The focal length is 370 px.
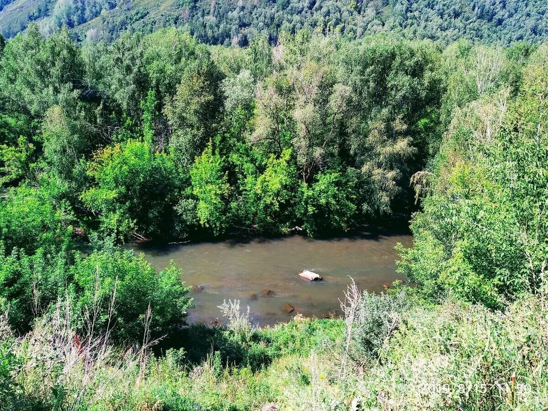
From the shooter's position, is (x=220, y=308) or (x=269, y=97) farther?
(x=269, y=97)

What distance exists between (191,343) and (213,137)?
19388 mm

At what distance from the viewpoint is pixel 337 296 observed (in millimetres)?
23609

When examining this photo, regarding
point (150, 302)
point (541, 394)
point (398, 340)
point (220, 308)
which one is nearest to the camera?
point (541, 394)

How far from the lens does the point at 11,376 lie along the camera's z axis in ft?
19.8

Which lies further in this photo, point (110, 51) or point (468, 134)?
point (110, 51)

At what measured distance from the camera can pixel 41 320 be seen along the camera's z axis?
999cm

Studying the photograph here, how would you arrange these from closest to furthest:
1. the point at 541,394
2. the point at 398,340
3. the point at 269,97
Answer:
1. the point at 541,394
2. the point at 398,340
3. the point at 269,97

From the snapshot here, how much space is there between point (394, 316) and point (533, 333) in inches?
249

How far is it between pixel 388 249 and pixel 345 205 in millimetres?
5145

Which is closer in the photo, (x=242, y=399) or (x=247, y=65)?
(x=242, y=399)

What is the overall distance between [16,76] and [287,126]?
25.3 meters

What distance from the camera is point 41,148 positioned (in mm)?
33219

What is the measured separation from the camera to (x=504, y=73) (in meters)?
30.8

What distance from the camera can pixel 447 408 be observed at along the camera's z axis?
241 inches

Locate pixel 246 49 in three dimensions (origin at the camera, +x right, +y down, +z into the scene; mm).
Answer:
(-4244, -24029, 57531)

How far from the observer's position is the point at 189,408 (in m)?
9.44

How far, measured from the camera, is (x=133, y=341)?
14.5m

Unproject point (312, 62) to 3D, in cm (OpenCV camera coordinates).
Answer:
(305, -1142, 2997)

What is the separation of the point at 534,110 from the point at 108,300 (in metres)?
19.1

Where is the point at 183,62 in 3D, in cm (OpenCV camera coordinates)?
(-808, -1276, 3338)

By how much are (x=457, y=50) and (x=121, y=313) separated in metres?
47.7

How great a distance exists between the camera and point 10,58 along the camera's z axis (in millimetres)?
34625
